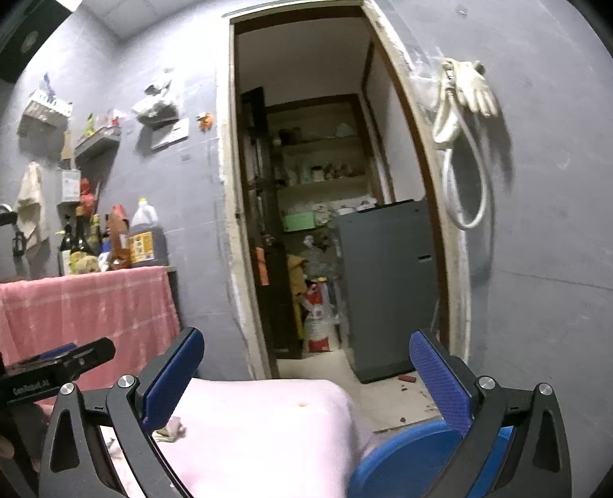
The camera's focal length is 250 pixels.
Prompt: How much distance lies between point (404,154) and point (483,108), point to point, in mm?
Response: 981 millimeters

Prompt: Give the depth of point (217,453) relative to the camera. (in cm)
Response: 19.7 centimeters

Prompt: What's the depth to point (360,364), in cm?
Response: 109.9 centimeters

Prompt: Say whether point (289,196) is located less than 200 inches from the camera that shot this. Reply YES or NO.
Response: YES

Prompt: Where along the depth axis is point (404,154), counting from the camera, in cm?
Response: 137.4 centimeters

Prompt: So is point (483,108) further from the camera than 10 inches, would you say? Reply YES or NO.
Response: YES

